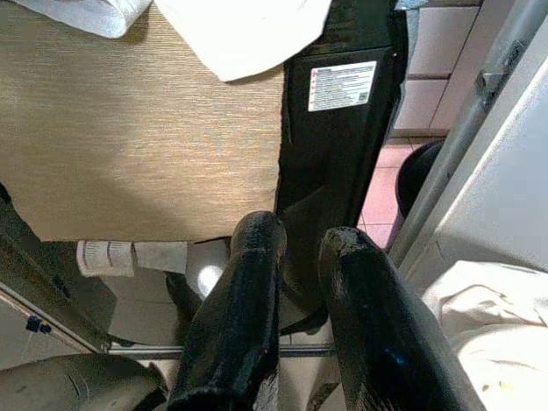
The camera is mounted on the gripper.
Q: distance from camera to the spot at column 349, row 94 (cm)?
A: 33 centimeters.
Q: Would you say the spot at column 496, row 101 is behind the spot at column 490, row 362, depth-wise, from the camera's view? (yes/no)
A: Yes.
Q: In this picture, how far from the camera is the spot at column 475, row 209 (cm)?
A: 34 centimeters.
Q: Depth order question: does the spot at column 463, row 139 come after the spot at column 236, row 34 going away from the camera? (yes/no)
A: Yes.
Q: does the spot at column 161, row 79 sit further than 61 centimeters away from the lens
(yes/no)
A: No.
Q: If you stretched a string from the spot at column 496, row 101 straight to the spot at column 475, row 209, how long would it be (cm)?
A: 11 centimeters.
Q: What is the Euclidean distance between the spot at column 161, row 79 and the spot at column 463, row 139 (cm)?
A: 27 centimeters.
